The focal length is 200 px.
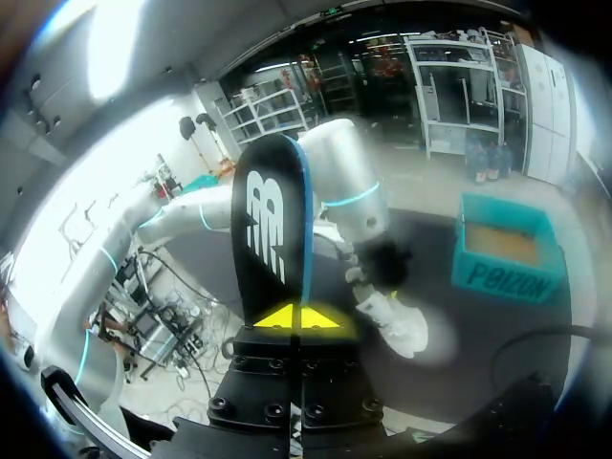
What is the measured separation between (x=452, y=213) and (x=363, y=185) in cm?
191.3

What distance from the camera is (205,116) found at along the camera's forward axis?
3777 mm

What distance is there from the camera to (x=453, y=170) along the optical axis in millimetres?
1997

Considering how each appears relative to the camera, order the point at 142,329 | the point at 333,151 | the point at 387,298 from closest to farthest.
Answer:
the point at 333,151 → the point at 387,298 → the point at 142,329

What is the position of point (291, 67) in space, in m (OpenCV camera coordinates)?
(-0.139, -2.695, 2.534)

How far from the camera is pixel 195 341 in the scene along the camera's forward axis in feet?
4.810

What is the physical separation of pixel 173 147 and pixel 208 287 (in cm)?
404.1

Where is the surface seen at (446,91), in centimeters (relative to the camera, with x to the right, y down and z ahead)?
(177.7, -169.0, 150.9)

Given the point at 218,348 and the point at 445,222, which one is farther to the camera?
the point at 218,348

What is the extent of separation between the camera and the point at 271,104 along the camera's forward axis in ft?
12.163

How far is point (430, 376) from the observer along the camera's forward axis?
0.323 metres

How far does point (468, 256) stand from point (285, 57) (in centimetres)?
469.9

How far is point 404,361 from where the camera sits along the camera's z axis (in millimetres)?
385

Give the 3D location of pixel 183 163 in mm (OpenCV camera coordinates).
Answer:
(-2546, -1456, 3720)

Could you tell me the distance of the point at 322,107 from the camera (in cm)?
315.5

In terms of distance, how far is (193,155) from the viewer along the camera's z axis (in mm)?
3874

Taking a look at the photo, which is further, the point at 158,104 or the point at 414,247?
the point at 158,104

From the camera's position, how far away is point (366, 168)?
28.3 cm

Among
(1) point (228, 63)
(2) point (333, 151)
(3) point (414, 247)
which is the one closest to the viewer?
(2) point (333, 151)

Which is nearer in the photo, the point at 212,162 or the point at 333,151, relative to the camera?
the point at 333,151

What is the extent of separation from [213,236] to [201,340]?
1.066 meters

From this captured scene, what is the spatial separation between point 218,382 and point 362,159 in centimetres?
172.3

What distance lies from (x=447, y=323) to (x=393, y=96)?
4.042 m
